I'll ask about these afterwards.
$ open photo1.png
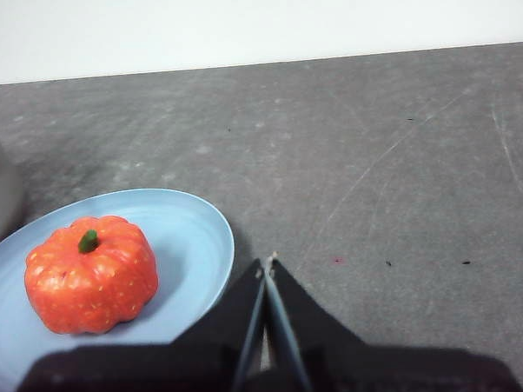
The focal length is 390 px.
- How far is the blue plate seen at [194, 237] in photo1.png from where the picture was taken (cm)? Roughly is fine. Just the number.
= 33
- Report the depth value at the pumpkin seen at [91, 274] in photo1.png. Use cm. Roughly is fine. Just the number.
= 24
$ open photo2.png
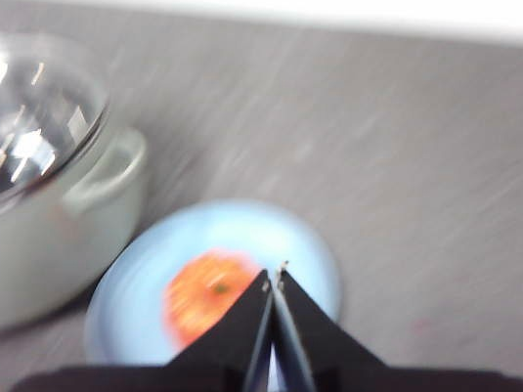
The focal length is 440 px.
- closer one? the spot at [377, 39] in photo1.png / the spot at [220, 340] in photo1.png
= spot at [220, 340] in photo1.png
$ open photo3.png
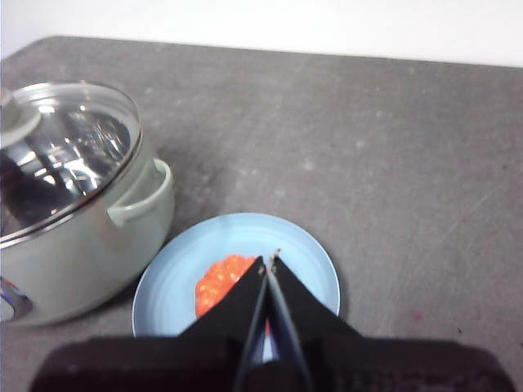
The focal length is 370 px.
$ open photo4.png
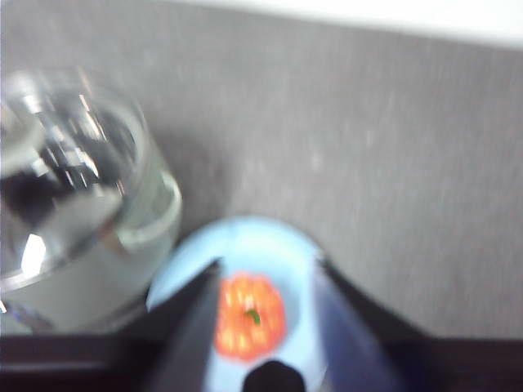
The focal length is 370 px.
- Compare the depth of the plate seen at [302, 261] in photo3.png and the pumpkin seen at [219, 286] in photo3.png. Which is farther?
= plate
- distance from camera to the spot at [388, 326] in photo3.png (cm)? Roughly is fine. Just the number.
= 35
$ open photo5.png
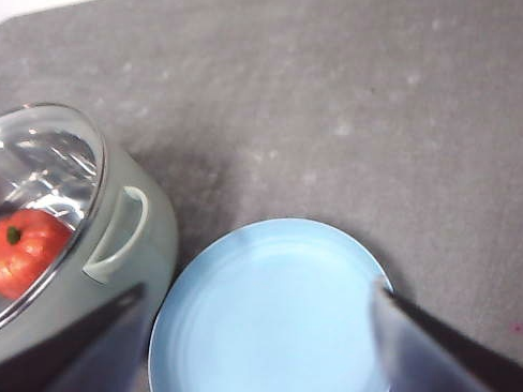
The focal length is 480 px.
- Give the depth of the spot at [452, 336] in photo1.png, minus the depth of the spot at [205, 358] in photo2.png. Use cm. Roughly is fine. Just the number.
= 15
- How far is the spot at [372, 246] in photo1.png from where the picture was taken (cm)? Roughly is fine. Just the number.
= 30
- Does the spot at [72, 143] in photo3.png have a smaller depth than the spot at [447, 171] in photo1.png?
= No
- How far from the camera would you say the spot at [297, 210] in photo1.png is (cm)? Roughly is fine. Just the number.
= 35
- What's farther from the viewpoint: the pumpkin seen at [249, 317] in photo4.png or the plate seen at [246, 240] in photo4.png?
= plate
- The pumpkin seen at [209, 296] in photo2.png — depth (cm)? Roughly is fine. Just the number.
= 33
